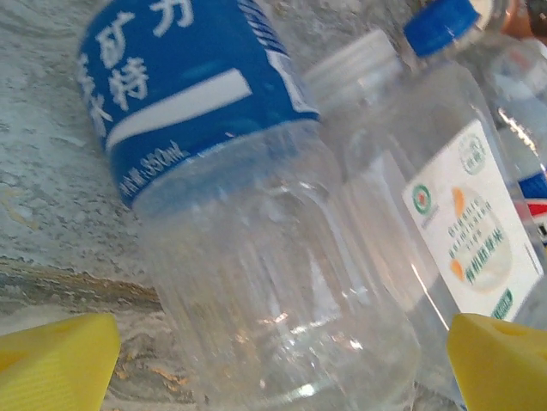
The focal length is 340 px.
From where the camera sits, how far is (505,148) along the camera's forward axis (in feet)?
0.566

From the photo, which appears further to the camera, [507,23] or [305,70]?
[507,23]

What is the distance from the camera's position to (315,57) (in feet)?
0.554

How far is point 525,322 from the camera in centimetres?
15.5

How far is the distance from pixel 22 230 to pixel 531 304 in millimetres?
216

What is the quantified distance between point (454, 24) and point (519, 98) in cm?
5.9

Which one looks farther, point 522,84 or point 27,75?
point 522,84

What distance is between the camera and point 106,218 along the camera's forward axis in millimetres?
124

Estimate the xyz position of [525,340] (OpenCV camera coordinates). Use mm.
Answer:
(55, 29, 71)

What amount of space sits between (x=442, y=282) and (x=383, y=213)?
39mm

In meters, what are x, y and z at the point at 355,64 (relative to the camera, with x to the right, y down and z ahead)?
(0.031, -0.053, 0.127)

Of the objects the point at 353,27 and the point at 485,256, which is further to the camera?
the point at 353,27

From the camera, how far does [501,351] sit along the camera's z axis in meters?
0.071

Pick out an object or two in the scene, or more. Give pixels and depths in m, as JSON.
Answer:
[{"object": "blue cap", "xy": [440, 16], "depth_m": 0.154}]

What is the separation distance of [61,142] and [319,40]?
0.415ft

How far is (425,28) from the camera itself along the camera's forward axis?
0.522ft

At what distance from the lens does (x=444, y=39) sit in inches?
6.20

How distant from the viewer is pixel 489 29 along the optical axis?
192 mm
